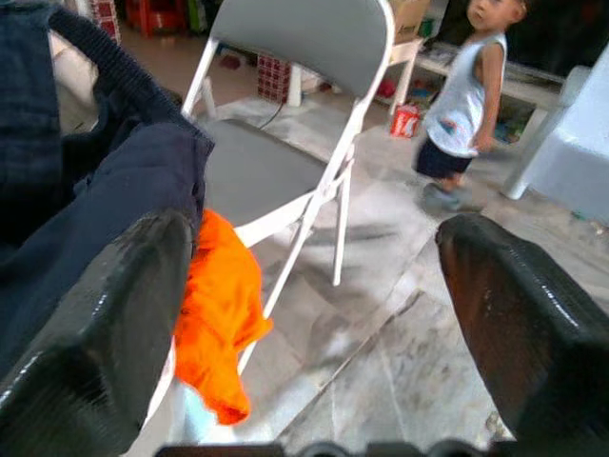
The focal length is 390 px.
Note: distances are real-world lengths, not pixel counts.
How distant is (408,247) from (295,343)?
553 mm

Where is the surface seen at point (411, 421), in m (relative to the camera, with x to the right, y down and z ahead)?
(0.234, 0.431, 0.850)

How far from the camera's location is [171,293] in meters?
0.09

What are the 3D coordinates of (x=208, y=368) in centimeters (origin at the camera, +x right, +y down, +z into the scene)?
(-7.6, 11.2, 30.2)

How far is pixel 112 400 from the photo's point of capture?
0.07 m

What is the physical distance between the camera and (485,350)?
0.266 feet

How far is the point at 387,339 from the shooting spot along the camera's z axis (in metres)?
1.01

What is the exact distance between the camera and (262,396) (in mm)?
859

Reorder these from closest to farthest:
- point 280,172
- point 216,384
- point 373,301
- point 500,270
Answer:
point 500,270
point 216,384
point 280,172
point 373,301

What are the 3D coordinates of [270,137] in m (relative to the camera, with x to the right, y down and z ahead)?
(-0.084, -0.213, 0.938)

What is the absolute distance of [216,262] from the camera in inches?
13.30

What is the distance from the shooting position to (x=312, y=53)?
75.3 centimetres

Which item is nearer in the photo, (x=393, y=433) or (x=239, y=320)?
(x=239, y=320)

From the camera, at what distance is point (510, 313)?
0.232 ft

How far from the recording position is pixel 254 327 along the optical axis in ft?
1.34

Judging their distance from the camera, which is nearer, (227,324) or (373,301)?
(227,324)

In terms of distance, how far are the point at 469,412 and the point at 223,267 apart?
2.614 ft

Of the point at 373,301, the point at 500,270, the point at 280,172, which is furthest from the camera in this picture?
the point at 373,301

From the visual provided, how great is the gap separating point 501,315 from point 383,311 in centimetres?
104.8

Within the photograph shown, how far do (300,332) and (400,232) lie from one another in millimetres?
568

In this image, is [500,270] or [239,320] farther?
[239,320]
